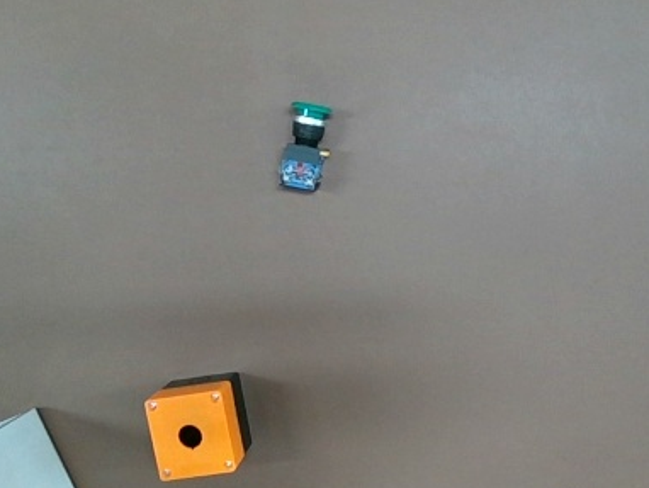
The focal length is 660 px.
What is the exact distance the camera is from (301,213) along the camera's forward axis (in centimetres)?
64.1

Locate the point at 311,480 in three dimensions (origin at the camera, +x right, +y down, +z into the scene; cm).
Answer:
(-1.2, 24.1, 66.6)

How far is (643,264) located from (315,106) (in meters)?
0.345

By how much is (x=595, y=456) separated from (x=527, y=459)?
6.8cm

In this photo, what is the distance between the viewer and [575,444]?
624 millimetres

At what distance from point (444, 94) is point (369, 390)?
295 millimetres

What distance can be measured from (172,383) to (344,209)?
0.245 m

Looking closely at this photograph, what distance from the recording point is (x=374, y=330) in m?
0.642

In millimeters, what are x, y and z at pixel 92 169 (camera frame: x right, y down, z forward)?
(-221, -71, 666)

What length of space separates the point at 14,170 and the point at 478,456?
0.535m

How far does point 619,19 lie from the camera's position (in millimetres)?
581

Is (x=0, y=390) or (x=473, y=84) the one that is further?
(x=0, y=390)

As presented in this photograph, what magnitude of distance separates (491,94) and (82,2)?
39.3 cm

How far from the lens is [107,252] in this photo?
67.2 centimetres

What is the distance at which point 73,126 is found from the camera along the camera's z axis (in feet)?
2.178

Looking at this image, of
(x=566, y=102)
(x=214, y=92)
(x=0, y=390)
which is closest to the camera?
(x=566, y=102)

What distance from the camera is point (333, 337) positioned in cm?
64.9

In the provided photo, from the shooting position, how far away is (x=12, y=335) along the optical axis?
2.276 feet

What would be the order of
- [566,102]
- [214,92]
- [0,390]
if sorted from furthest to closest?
[0,390], [214,92], [566,102]

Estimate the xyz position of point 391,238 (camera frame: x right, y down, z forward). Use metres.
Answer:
(0.066, -0.005, 0.631)

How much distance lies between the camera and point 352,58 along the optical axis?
24.41 inches
